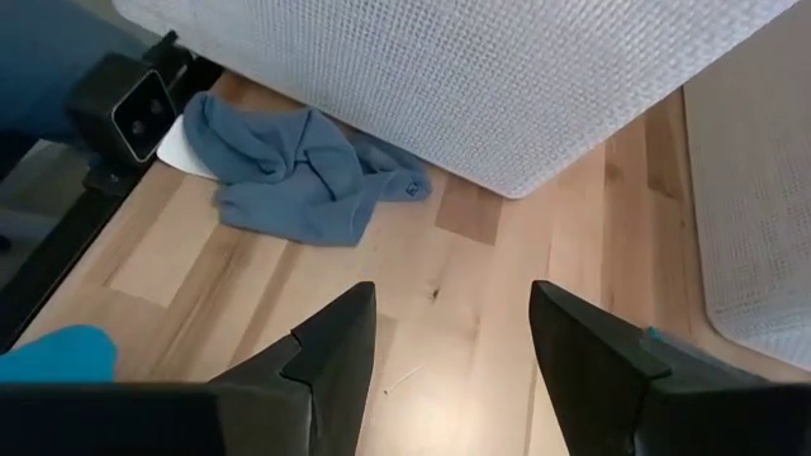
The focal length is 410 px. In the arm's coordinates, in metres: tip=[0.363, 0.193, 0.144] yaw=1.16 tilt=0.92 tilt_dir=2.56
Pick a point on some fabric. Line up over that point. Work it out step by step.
Fabric: pixel (69, 356)
Where the gripper would land: (372, 391)
Offset right in the picture ≈ -0.136 m
Offset up in the picture ≈ 0.002 m
Picture right, in the arm's axes = (cos(yaw), sin(yaw)) = (cos(1.16), sin(1.16)) = (0.399, 0.917)
Picture up, in the arm's axes = (-sin(yaw), cos(yaw)) = (-0.917, 0.399)
Move = offset right × picture right + offset up × picture up = -0.136 × (0.399, 0.917) + 0.002 × (-0.917, 0.399) = (-0.056, -0.124) m
Target = tip + move = (0.363, 0.193) + (-0.056, -0.124) = (0.307, 0.069) m
Length of the move = √((-0.056)² + (-0.124)²) = 0.136 m
Lined up before the move (within 0.02 m)? 0.136 ≥ 0.02, so no
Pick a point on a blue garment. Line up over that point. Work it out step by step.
Blue garment: pixel (306, 177)
Where the gripper would land: (372, 391)
Offset right in the picture ≈ -0.053 m
Offset up in the picture ≈ 0.123 m
Picture right, in the arm's axes = (cos(yaw), sin(yaw)) = (cos(1.16), sin(1.16)) = (0.399, 0.917)
Picture up, in the arm's axes = (-sin(yaw), cos(yaw)) = (-0.917, 0.399)
Move = offset right × picture right + offset up × picture up = -0.053 × (0.399, 0.917) + 0.123 × (-0.917, 0.399) = (-0.134, 0.000) m
Target = tip + move = (0.363, 0.193) + (-0.134, 0.000) = (0.229, 0.193) m
Length of the move = √((-0.134)² + 0.000²) = 0.134 m
Lined up before the move (within 0.02 m)? 0.134 ≥ 0.02, so no
